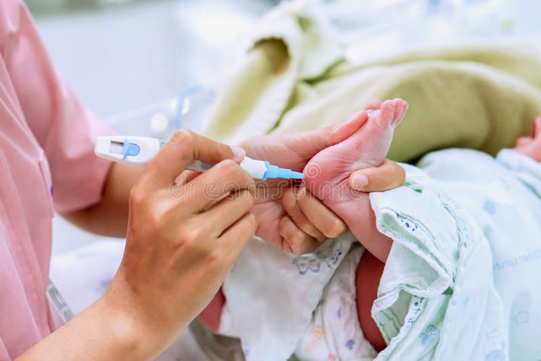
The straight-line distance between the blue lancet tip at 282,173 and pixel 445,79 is 18 centimetres.
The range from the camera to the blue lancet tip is 46 centimetres.
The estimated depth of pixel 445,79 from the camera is 57 centimetres.
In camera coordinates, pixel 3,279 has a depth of 44 centimetres.
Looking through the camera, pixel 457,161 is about 56 centimetres away.
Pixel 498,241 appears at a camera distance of 50 centimetres.
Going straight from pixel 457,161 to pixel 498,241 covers 8 centimetres.
